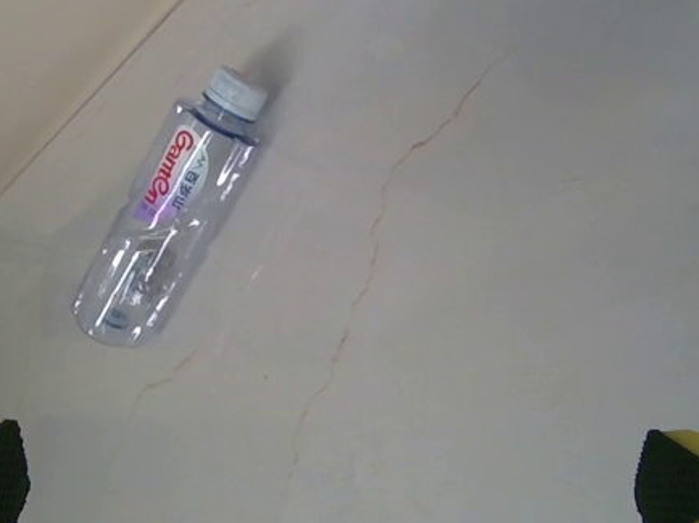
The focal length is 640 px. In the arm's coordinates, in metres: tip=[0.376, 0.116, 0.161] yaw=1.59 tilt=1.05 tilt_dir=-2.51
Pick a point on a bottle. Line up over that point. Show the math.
Bottle: at (192, 174)
Where the gripper would land: (670, 448)
Offset right in the picture ≈ -0.210 m
Offset up in the picture ≈ 0.142 m
Picture right, in the arm's axes = (cos(yaw), sin(yaw)) = (cos(1.59), sin(1.59)) = (-0.019, 1.000)
Picture up, in the arm's axes = (-sin(yaw), cos(yaw)) = (-1.000, -0.019)
Move = offset right × picture right + offset up × picture up = -0.210 × (-0.019, 1.000) + 0.142 × (-1.000, -0.019) = (-0.138, -0.213) m
Goal = tip + move = (0.376, 0.116) + (-0.138, -0.213) = (0.238, -0.097) m
Distance to move = √((-0.138)² + (-0.213)²) = 0.254 m
Lined up to begin with (within 0.02 m)? 0.254 ≥ 0.02, so no
